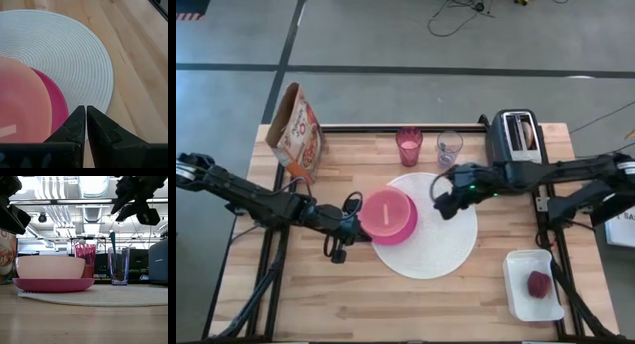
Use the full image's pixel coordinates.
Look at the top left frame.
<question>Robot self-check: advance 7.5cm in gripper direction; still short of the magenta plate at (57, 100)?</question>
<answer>Yes</answer>
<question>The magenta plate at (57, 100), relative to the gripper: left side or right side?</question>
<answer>Left</answer>
